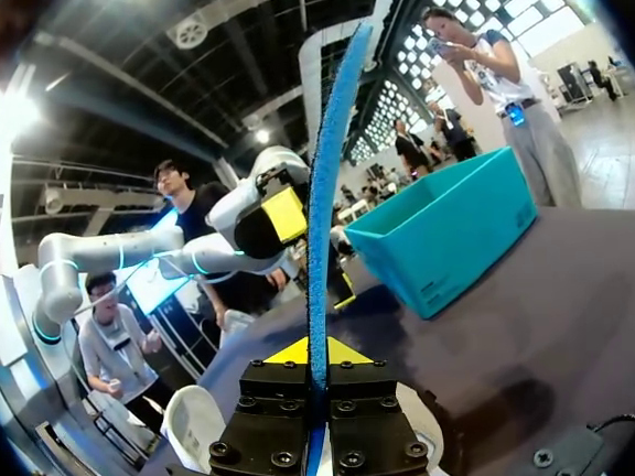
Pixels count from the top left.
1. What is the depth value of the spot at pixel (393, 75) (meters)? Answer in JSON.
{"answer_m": 6.06}
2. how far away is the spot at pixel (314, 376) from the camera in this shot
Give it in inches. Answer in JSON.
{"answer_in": 3}
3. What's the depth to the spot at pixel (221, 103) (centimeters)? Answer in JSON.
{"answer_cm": 485}
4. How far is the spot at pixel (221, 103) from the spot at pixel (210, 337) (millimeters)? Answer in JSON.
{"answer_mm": 5368}
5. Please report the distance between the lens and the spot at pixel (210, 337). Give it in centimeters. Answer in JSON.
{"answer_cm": 301}
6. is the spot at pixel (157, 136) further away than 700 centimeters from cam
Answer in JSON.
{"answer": false}
